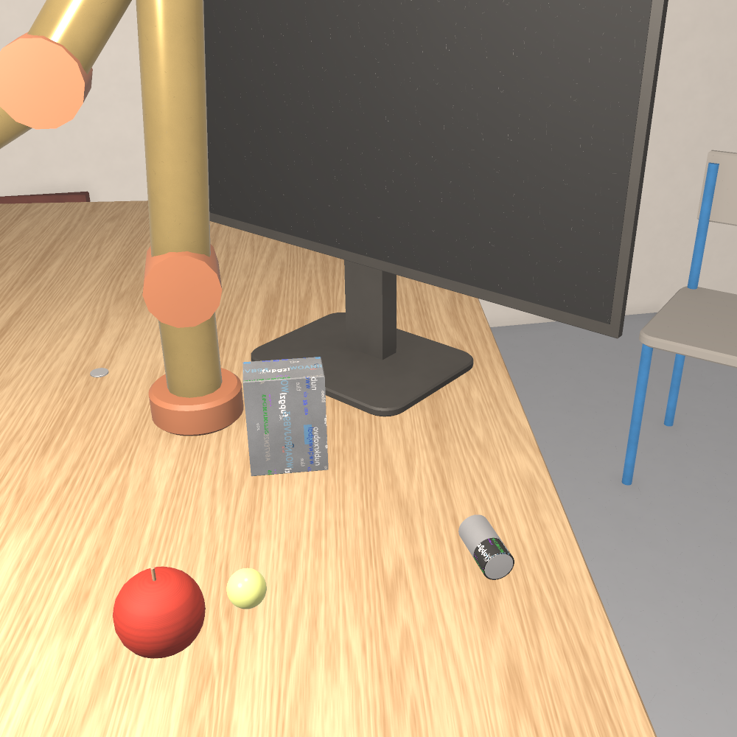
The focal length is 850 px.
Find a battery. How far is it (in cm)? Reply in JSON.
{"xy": [486, 547], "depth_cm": 65.3}
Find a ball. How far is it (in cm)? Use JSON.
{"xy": [246, 588], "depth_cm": 61.5}
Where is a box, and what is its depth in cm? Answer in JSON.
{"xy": [285, 416], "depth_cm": 75.9}
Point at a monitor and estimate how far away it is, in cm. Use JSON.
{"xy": [434, 162], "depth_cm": 81.2}
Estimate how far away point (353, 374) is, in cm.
94.1
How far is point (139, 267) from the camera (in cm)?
127.3
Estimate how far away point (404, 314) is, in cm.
110.9
